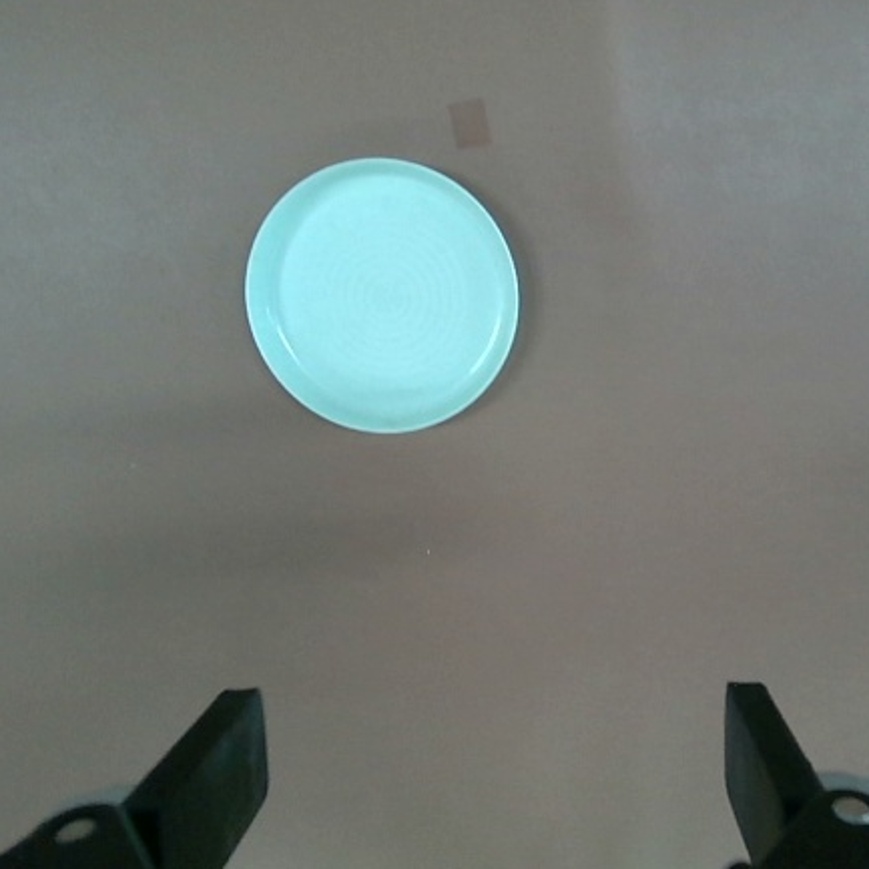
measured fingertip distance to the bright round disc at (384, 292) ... 415 mm.
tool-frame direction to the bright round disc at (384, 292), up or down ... Up.
